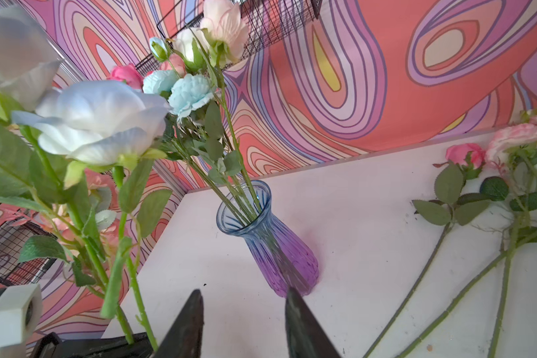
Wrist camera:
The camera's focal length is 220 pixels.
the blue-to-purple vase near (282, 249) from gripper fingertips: 11.7 in
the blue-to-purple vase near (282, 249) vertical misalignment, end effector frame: 7.5 in down
